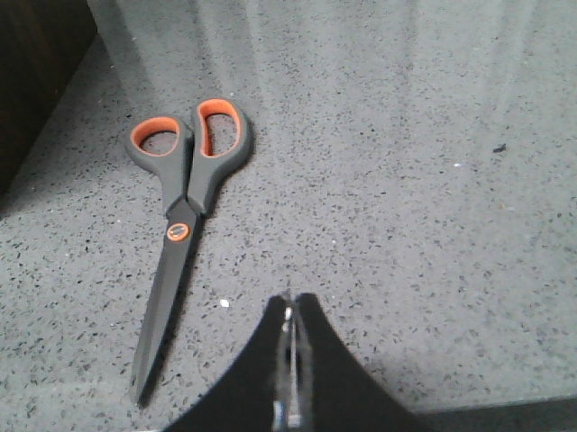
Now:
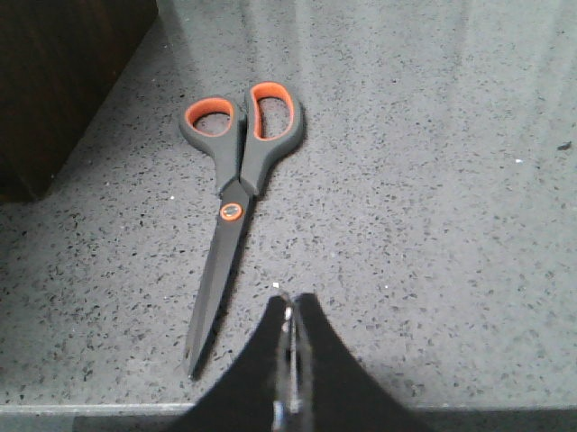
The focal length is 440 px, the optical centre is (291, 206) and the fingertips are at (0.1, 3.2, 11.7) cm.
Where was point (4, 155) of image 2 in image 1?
out of view
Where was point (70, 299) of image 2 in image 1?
[13, 333]
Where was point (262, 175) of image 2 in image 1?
[209, 192]
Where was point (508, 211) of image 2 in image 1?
[447, 215]
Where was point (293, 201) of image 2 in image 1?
[241, 216]
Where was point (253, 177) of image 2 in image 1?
[200, 195]
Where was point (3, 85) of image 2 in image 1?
out of view
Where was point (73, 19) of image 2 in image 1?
[9, 42]
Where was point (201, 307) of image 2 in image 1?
[148, 332]
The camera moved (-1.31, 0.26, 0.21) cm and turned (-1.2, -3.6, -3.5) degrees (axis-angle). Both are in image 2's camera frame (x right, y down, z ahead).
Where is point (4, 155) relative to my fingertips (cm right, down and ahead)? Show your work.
Match in image 1: out of view, so can't triangulate
Estimated depth ≈ 22.9 cm
Right of the camera = (x - centre x) × depth / focal length = (4 - 291) × 22.9 / 440 = -14.9 cm
Down from the camera = (y - centre y) × depth / focal length = (155 - 206) × 22.9 / 440 = -2.7 cm
From the fingertips = (right, down, depth) - fingertips = (-14.9, -2.7, 22.9) - (0.1, 3.2, 11.7) = (-15.0, -5.9, 11.2) cm
Between the fingers? no
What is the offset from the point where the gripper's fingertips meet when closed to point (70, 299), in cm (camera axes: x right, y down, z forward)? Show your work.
Match in image 1: (13, 333)
Lens distortion: small
Without the rotation = (13, 333) rotated by (1.2, 3.6, 3.5) degrees = (45, 303)
Shift in x = 45 - 70 = -25 px
Pixels from centre = 45 - 291 = -246 px
Depth = (focal length × move right - pixels from centre × move ahead) / shift = (440 × (-1.31) - (-246) × 0.21) / (-25) = (-576.4 - (-51.66)) / (-25) = -524.74 / (-25) = 21.0 cm
Right of the camera ≈ -10.4 cm
Down from the camera ≈ 4.4 cm
From the fingertips = (right, down, depth) - fingertips = (-10.4, 4.4, 21.0) - (0.1, 3.2, 11.7) = (-10.5, 1.2, 9.3) cm
Between the fingers? no
